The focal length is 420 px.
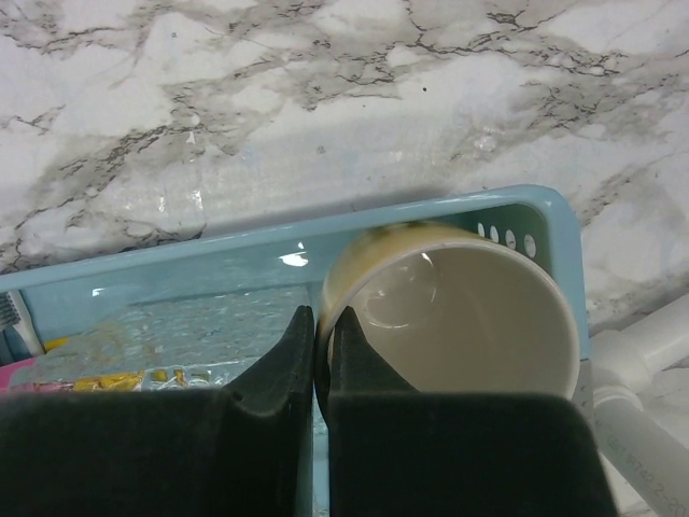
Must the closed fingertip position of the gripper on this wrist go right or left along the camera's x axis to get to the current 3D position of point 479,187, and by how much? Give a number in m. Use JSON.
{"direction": "right", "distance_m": 0.074}

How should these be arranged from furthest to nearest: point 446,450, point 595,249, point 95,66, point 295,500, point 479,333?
point 595,249 → point 95,66 → point 479,333 → point 295,500 → point 446,450

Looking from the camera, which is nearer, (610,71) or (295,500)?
(295,500)

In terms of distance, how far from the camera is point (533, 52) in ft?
0.677

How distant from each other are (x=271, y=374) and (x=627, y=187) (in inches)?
8.62

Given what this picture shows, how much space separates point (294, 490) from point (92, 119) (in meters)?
0.212

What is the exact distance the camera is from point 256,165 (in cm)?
21.5

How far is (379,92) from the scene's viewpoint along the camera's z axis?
209mm

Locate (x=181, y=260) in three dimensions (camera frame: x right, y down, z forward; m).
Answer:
(-0.088, -0.001, 0.222)

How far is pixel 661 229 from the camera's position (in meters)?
0.224

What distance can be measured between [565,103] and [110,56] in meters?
0.228

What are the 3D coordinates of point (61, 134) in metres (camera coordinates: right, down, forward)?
(-0.145, -0.065, 0.211)

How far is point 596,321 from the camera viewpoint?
0.767ft

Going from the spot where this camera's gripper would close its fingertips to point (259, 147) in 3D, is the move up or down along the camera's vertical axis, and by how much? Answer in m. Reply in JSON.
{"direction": "up", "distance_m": 0.077}

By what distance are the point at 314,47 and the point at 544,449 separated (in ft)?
0.697

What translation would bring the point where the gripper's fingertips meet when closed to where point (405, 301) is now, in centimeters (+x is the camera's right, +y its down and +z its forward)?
(3.3, -0.1, 5.3)

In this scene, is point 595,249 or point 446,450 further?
point 595,249

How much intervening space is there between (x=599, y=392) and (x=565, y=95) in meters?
0.145

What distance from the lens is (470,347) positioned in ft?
0.598

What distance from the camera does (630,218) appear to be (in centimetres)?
22.3

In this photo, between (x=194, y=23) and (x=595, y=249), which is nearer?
(x=194, y=23)

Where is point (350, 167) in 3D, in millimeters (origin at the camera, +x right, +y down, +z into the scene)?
(1, -48, 216)

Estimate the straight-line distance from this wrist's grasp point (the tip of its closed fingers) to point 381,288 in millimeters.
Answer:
56

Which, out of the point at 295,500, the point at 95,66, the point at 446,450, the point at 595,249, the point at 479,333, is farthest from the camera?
the point at 595,249

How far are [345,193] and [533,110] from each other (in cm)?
10.4

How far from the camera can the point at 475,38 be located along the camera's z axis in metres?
0.205

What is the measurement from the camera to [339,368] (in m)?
0.090
